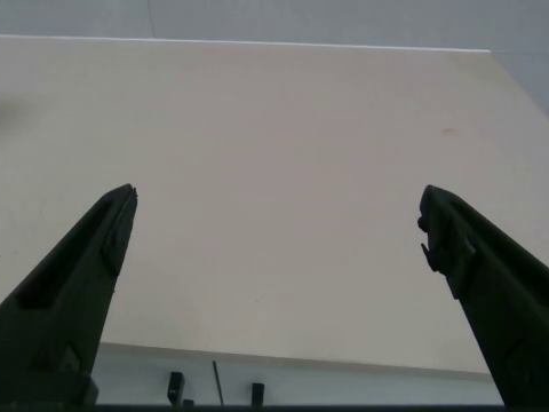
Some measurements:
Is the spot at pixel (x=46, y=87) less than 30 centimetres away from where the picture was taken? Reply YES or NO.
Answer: NO.
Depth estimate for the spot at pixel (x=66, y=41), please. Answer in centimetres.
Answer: 65.7 centimetres.
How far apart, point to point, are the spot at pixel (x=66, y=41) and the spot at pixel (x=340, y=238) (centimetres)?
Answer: 62.1 centimetres.
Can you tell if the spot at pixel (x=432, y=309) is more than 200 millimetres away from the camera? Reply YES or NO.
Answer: YES.
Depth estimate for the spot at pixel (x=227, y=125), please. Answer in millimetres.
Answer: 497 millimetres.
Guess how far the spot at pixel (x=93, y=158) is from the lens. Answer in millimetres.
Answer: 441 millimetres.
